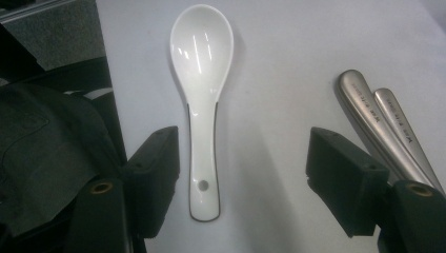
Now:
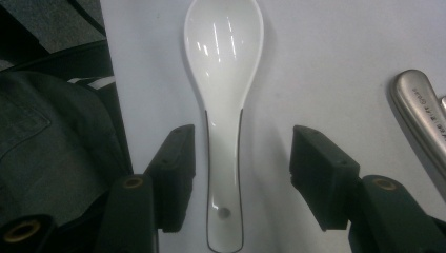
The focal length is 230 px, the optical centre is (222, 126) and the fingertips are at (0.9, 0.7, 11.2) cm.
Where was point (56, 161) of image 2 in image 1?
[53, 151]
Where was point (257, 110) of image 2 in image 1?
[230, 105]
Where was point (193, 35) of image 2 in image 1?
[176, 42]
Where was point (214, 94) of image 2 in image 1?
[194, 89]
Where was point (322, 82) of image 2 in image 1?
[283, 81]
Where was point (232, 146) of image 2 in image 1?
[209, 131]
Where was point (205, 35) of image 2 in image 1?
[186, 43]
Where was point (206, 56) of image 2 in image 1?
[187, 59]
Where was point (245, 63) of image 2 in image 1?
[220, 65]
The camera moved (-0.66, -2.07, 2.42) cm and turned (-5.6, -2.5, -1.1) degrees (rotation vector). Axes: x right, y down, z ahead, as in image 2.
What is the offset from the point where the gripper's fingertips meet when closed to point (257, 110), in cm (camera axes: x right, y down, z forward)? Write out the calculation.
Match in image 1: (230, 105)
Lens distortion: small
Without the rotation = (230, 105) rotated by (5.6, 2.5, 1.1) degrees = (241, 82)
Shift in y = 82 - 110 = -28 px
Pixels from centre = 82 - 126 = -44 px
Depth = (focal length * move down - pixels from centre * move ahead) / shift = (230 * (-2.07) - (-44) * 2.42) / (-28) = (-476.1 - (-106.48)) / (-28) = -369.62 / (-28) = 13.2 cm
Right of the camera = (x - centre x) * depth / focal length = (257 - 222) * 13.2 / 230 = 2.0 cm
Down from the camera = (y - centre y) * depth / focal length = (110 - 126) * 13.2 / 230 = -0.9 cm
Offset = (right, down, depth) - fingertips = (2.0, -0.9, 13.2) - (0.9, 0.7, 11.2) = (1.1, -1.6, 2.0) cm
Would closing now pinch that exact spot? no
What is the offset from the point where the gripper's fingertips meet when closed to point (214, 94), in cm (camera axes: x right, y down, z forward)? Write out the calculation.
Match in image 1: (194, 89)
Lens distortion: small
Without the rotation = (194, 89) rotated by (5.6, 2.5, 1.1) degrees = (205, 65)
Shift in y = 65 - 94 = -29 px
Pixels from centre = 65 - 126 = -61 px
Depth = (focal length * move down - pixels from centre * move ahead) / shift = (230 * (-2.07) - (-61) * 2.42) / (-29) = (-476.1 - (-147.62)) / (-29) = -328.48 / (-29) = 11.3 cm
Right of the camera = (x - centre x) * depth / focal length = (214 - 222) * 11.3 / 230 = -0.4 cm
Down from the camera = (y - centre y) * depth / focal length = (94 - 126) * 11.3 / 230 = -1.6 cm
Offset = (right, down, depth) - fingertips = (-0.4, -1.6, 11.3) - (0.9, 0.7, 11.2) = (-1.3, -2.3, 0.1) cm
Would closing now pinch that exact spot? no
